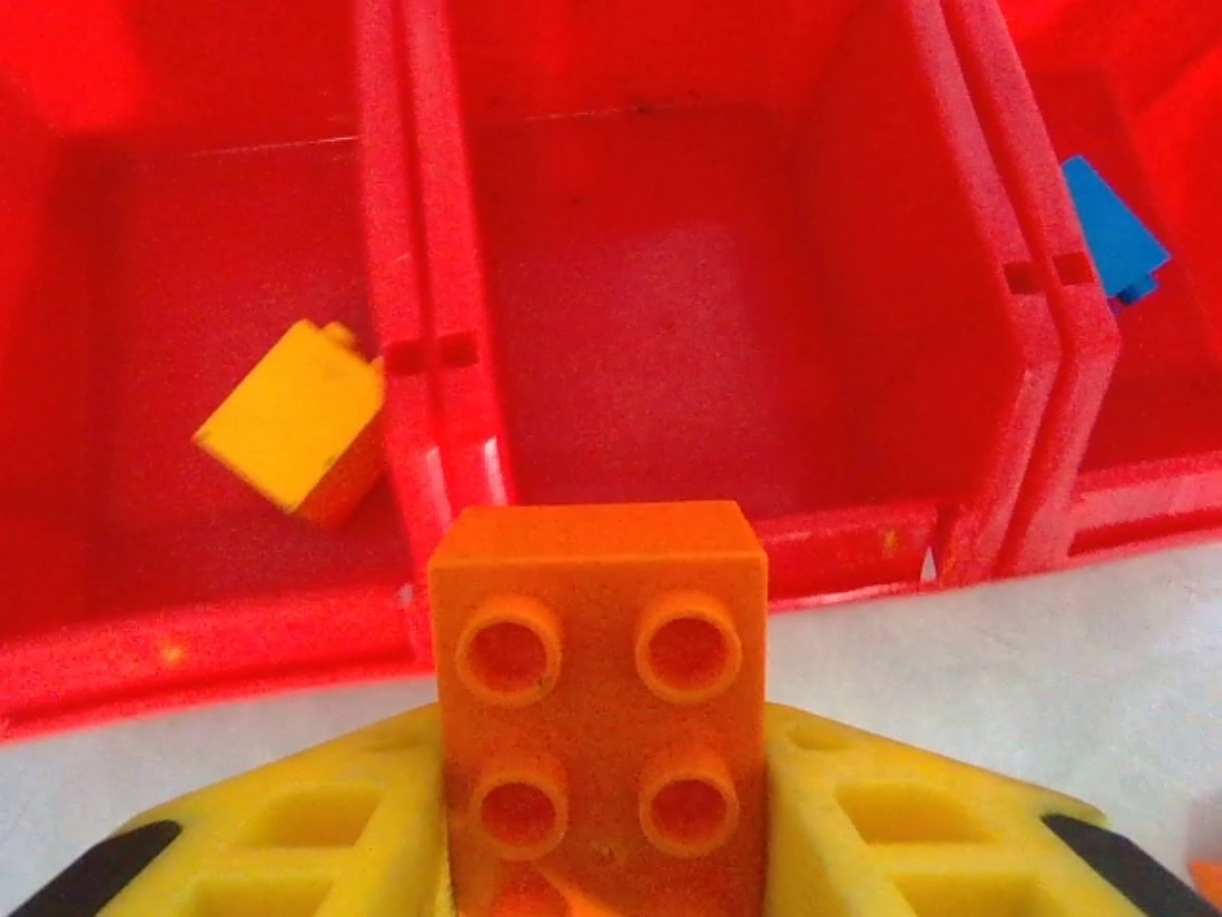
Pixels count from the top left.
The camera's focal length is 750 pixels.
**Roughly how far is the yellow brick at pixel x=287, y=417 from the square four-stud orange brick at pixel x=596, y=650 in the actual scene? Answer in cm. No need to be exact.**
Close to 13cm.

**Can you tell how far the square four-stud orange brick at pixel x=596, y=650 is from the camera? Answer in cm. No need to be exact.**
It's about 7cm away.

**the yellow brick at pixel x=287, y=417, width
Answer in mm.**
40mm wide.

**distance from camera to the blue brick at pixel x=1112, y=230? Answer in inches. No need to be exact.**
About 8in.

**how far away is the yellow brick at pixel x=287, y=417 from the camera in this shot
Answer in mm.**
About 179mm from the camera.

